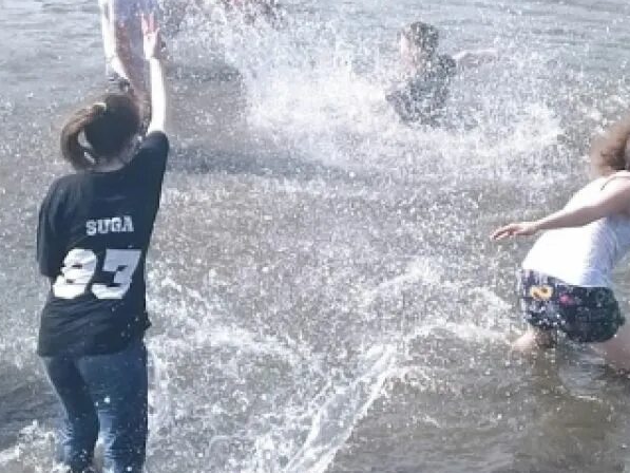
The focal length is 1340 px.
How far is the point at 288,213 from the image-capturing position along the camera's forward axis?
959cm

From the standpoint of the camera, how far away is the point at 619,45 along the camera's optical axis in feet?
42.2

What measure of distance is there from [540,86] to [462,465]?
19.2ft

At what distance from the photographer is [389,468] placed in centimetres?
665

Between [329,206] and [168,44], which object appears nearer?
[329,206]

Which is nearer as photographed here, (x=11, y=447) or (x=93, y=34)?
(x=11, y=447)

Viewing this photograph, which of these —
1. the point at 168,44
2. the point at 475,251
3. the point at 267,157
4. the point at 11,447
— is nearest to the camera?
the point at 11,447

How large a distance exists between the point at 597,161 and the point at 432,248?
220 centimetres

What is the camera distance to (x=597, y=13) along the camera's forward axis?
1397cm

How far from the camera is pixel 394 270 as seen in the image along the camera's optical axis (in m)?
8.68

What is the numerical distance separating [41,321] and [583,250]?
288cm

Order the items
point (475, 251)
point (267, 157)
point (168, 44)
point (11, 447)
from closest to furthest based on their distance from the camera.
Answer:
point (11, 447) → point (475, 251) → point (267, 157) → point (168, 44)

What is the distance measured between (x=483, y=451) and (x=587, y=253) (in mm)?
1155

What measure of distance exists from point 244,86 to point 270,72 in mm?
300

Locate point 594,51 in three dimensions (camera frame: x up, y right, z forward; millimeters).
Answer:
(1761, 2659, 12726)

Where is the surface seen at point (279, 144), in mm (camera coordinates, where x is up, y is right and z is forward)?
(753, -293, 10921)

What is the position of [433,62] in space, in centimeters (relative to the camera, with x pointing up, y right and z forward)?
(143, 97, 1101)

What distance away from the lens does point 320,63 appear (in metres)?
12.5

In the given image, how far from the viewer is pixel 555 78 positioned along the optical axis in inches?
473

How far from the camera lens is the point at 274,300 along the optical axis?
8279 millimetres

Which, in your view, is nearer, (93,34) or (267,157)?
(267,157)

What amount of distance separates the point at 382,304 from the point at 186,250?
4.95ft

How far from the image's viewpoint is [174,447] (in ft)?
22.4
